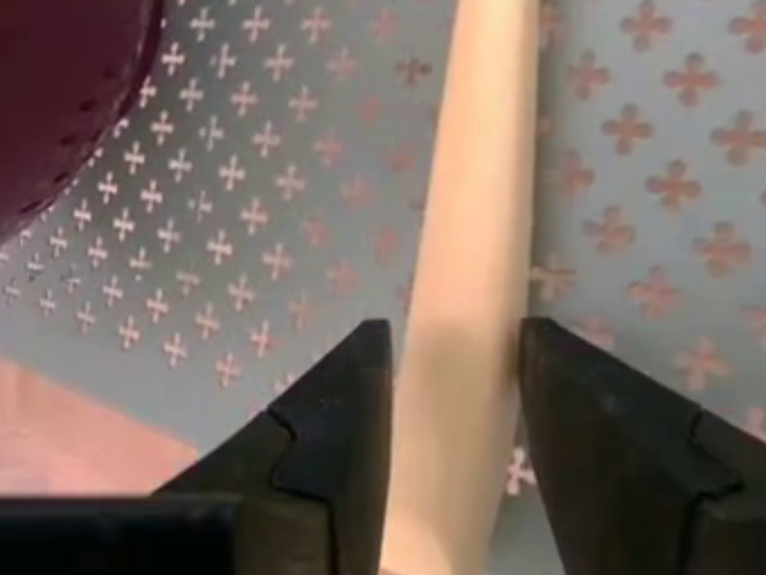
Compared with the purple bowl at column 14, row 62, the jaws are further to the right in the image.
Vertical direction of the purple bowl at column 14, row 62 from the pale knife handle at column 456, row 395 in the frame: up
compared to the pale knife handle at column 456, row 395, the purple bowl at column 14, row 62 is more to the left in this shot.
